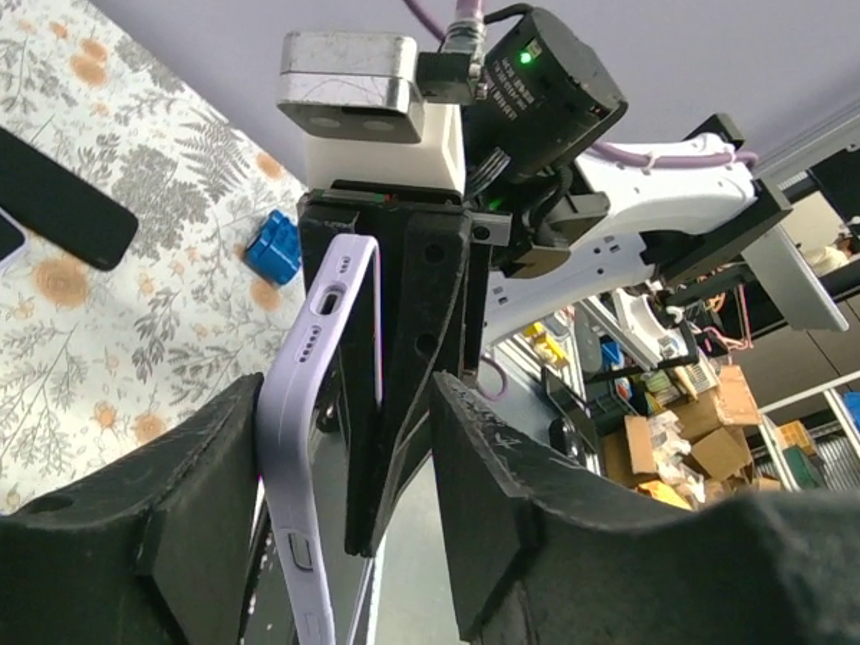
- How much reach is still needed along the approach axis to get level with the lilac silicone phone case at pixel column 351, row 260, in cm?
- Close to 2.7 cm.
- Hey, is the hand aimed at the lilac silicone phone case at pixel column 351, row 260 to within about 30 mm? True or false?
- true
